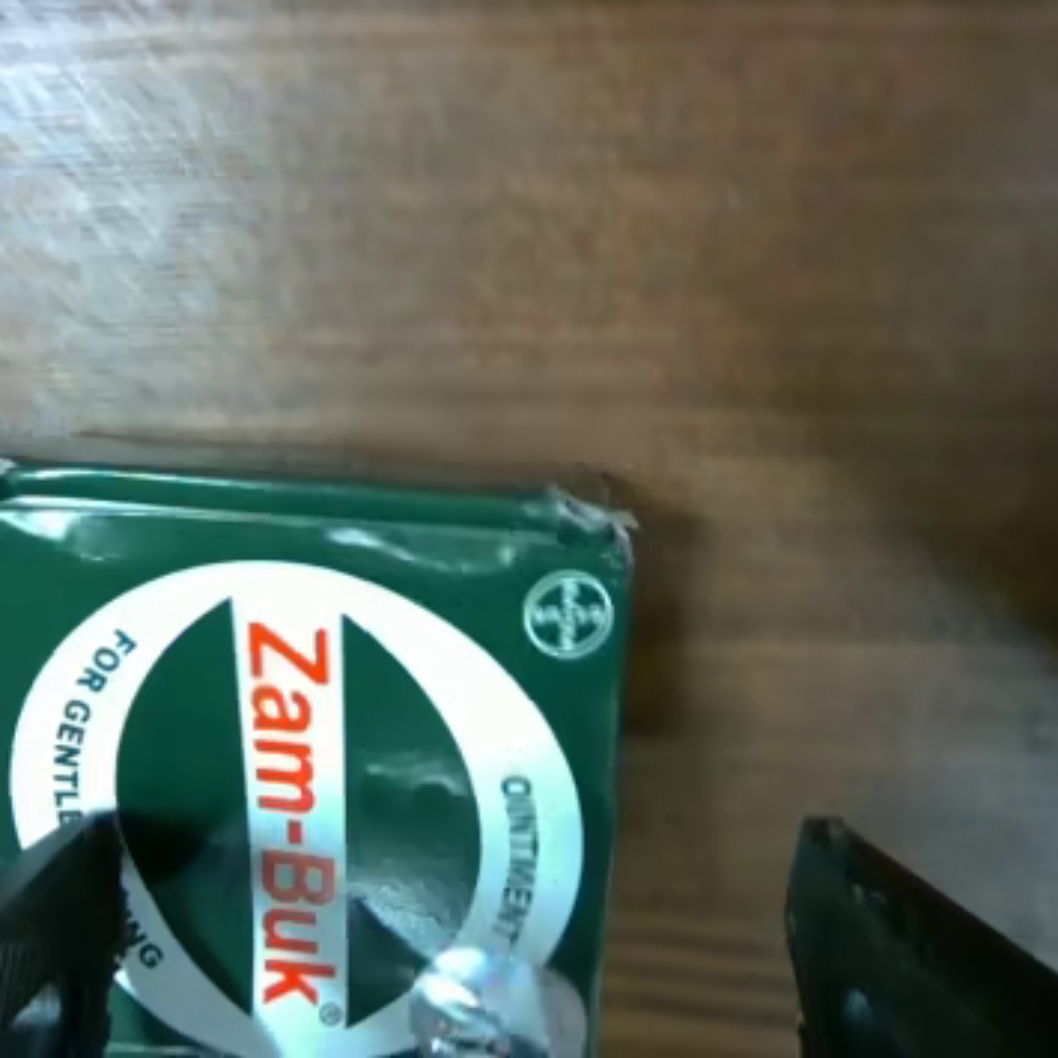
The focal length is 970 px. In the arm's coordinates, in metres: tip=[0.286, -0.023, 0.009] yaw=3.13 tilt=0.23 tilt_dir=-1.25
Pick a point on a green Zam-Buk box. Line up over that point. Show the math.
Green Zam-Buk box: at (290, 728)
Going straight down, the gripper lands at: (454, 864)
Error right in the picture ≈ -0.015 m
Error up in the picture ≈ 0.015 m
Picture right, in the arm's axes = (cos(yaw), sin(yaw)) = (cos(3.13), sin(3.13)) = (-1.000, 0.012)
Picture up, in the arm's axes = (-sin(yaw), cos(yaw)) = (-0.012, -1.000)
Move = error right · picture right + error up · picture up = -0.015 · (-1.000, 0.012) + 0.015 · (-0.012, -1.000) = (0.015, -0.015) m
Target = tip + move = (0.286, -0.023) + (0.015, -0.015) = (0.301, -0.038) m
Length of the move = √(0.015² + (-0.015)²) = 0.021 m
Lined up before moving (within 0.02 m)? 0.021 ≥ 0.02, so no
